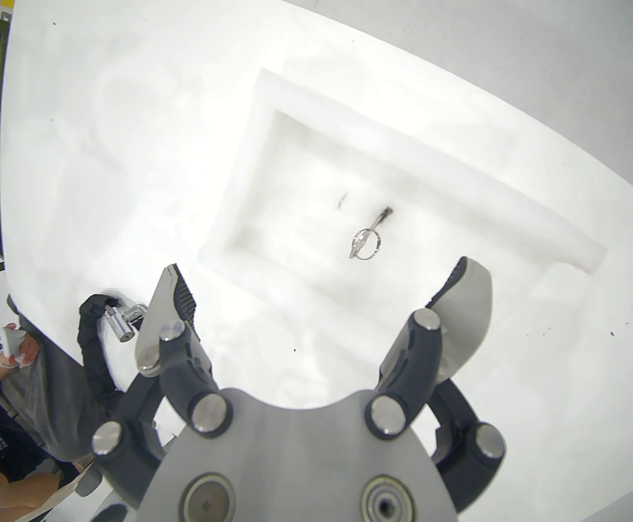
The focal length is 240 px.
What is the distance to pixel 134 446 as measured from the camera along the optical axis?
2.49 inches

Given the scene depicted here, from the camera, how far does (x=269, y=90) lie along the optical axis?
19.6 centimetres

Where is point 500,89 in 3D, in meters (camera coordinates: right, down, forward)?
(0.136, -0.115, 0.150)

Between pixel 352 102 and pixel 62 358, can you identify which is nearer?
pixel 352 102

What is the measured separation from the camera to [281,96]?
0.195 m

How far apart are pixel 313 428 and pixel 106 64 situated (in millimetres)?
363

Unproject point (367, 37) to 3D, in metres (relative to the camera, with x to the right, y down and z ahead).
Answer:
(0.046, -0.161, 0.165)

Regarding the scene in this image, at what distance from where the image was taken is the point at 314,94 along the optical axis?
0.187 meters

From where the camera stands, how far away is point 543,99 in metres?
0.144

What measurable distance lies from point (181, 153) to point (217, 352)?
0.241 metres

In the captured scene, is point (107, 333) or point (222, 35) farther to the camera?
point (107, 333)

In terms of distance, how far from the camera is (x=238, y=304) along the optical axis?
27.4 centimetres

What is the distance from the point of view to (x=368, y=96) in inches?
6.93

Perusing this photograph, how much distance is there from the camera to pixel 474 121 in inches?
6.30

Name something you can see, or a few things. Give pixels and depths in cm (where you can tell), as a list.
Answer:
- shallow white foam tray (395, 144): 16.0 cm
- ring (365, 239)

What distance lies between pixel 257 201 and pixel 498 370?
0.924 ft

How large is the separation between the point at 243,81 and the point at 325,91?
0.243 ft

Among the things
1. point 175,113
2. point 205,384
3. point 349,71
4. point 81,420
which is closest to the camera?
point 205,384
